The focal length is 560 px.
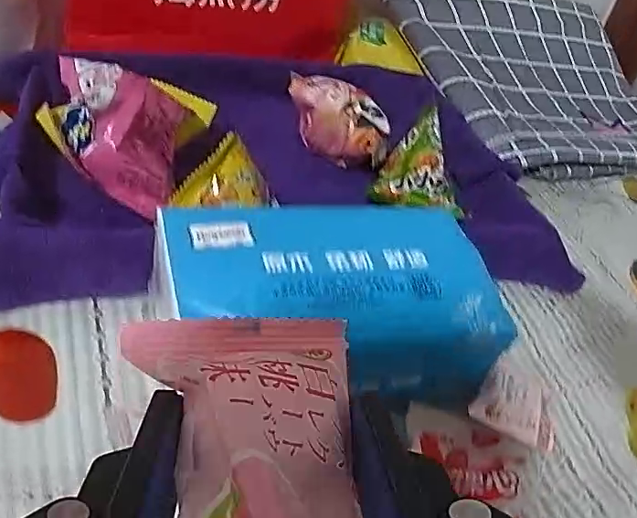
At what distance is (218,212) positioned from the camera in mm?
246

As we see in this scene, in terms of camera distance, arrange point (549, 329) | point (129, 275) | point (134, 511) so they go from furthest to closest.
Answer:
point (549, 329)
point (129, 275)
point (134, 511)

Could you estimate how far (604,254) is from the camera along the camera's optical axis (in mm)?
420

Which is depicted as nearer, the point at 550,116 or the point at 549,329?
the point at 549,329

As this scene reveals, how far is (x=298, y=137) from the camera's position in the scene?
408mm

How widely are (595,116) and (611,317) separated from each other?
293 millimetres

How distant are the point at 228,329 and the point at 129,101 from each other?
20.6 centimetres

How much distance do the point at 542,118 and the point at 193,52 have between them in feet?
1.065

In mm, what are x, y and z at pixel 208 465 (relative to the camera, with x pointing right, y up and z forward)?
(-19, -37, 94)

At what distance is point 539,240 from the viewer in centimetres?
34.6

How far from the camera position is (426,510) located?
0.075 m

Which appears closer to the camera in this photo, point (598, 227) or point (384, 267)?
point (384, 267)

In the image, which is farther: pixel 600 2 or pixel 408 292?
pixel 600 2

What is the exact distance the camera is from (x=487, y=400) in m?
0.250

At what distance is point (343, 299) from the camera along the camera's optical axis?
0.226 m

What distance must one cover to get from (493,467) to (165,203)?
213mm

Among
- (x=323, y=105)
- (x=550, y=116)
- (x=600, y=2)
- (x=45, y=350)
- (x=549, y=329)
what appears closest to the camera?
(x=45, y=350)

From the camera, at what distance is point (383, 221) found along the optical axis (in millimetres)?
271

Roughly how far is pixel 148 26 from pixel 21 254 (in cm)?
22.9

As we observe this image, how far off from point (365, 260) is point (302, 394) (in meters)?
0.143

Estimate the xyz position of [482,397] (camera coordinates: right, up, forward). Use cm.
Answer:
(7.8, -6.5, 25.2)

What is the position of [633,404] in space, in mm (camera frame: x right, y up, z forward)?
(202, -90, 309)

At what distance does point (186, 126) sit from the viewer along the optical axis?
12.99 inches
